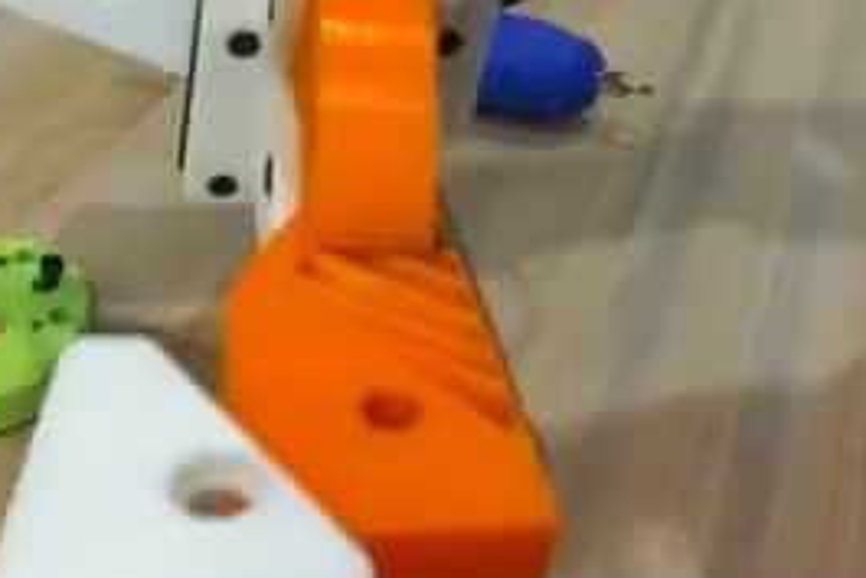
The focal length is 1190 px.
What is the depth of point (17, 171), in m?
0.511
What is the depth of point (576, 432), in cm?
38.7
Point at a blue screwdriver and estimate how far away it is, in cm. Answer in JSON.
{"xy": [550, 76], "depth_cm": 51.8}
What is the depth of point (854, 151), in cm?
53.2
